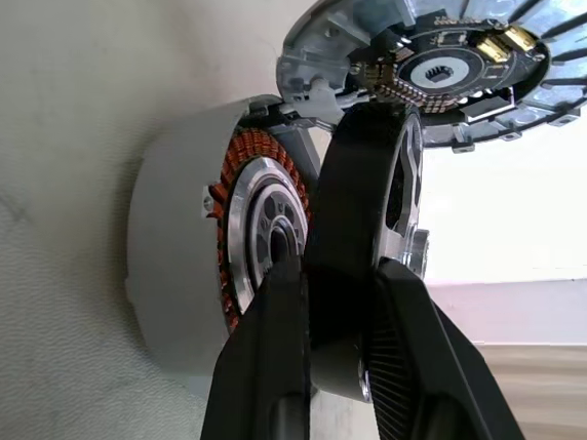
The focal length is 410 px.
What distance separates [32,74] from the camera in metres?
0.083

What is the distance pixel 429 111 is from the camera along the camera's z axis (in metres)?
0.135

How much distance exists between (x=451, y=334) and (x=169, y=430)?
0.085 m

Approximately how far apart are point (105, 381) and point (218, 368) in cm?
4.6

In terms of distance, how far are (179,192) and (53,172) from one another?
0.087ft

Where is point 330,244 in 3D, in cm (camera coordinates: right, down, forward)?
(0.8, 0.5, 8.6)

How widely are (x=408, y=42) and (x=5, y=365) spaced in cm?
11.3

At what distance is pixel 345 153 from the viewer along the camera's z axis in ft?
0.326

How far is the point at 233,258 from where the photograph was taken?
10.1cm

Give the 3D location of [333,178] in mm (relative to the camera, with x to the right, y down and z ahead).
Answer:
(9, -9, 95)

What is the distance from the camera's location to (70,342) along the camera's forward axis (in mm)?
85

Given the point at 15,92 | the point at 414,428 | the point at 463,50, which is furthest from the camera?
the point at 463,50

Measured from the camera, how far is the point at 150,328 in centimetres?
9.5

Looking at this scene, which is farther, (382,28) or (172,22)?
(172,22)

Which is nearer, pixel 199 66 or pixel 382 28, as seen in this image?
pixel 382 28

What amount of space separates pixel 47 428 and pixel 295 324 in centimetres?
5.6

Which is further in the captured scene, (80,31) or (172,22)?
(172,22)

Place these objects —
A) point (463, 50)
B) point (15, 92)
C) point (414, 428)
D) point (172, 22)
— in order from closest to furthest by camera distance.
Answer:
point (414, 428), point (15, 92), point (463, 50), point (172, 22)

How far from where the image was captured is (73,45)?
0.094 m

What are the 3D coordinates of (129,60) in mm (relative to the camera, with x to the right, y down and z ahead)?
(-45, -44, 111)

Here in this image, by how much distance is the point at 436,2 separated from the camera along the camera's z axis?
0.084m

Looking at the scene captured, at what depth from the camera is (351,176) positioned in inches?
3.68
